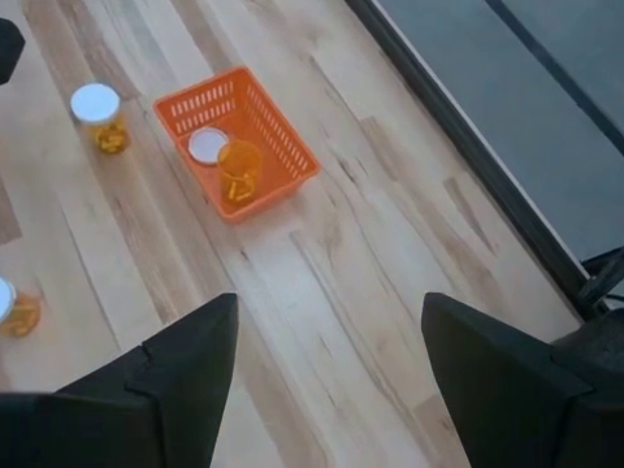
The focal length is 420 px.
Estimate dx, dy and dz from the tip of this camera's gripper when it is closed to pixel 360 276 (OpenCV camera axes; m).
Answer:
(0.046, 0.026, 0.342)

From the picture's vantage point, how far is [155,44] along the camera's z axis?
51.9 centimetres

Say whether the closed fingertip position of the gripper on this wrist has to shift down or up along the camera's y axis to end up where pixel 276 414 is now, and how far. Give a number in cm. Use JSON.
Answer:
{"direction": "down", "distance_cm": 14.8}

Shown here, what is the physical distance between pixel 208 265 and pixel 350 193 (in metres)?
0.180

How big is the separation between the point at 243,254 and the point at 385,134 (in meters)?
0.233

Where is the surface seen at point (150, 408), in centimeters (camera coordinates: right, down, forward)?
(-2.2, 2.4, 5.6)

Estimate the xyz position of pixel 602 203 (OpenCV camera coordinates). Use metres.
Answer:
(1.086, -0.114, 1.620)

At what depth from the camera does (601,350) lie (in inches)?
14.60

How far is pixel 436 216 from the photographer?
49.4 cm

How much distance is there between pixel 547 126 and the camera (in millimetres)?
1724

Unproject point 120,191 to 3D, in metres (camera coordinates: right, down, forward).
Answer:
(-0.206, -0.045, 0.441)

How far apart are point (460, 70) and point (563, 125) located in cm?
46.6

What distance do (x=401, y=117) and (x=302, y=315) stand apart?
0.929ft

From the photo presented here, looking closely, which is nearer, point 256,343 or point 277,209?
point 256,343

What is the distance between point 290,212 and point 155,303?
0.170 meters

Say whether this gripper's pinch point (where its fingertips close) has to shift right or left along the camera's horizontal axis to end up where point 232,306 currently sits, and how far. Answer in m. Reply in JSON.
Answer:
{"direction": "left", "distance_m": 0.024}

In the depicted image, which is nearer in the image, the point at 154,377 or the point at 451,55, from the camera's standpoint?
the point at 154,377

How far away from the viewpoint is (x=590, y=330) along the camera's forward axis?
15.10 inches

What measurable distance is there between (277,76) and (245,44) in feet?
0.208

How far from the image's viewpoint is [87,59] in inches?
19.51

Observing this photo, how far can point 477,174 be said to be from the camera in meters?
0.523

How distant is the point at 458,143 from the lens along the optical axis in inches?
20.94

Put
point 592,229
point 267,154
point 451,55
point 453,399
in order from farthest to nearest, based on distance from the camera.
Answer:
point 451,55 > point 592,229 > point 267,154 > point 453,399

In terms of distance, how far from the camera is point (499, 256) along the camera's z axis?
488 mm

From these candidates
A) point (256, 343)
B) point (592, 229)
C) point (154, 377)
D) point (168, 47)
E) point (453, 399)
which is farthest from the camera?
point (592, 229)

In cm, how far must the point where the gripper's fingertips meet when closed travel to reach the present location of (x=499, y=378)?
4.5

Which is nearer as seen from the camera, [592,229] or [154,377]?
[154,377]
